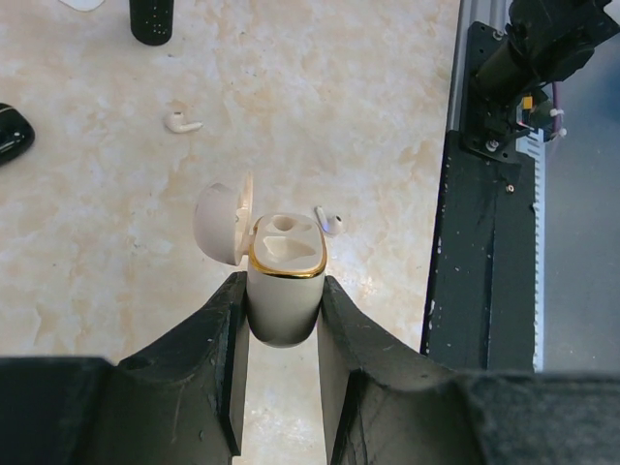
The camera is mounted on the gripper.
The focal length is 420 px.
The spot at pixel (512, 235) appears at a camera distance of 18.2 in.
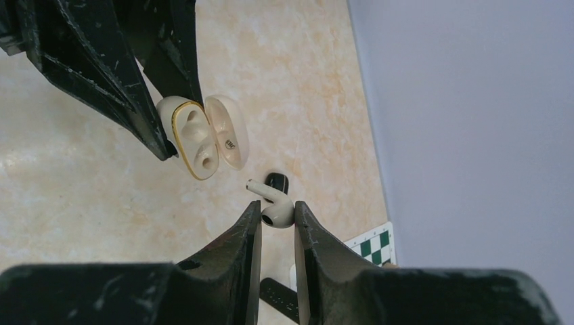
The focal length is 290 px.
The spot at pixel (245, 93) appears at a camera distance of 19.2 in.
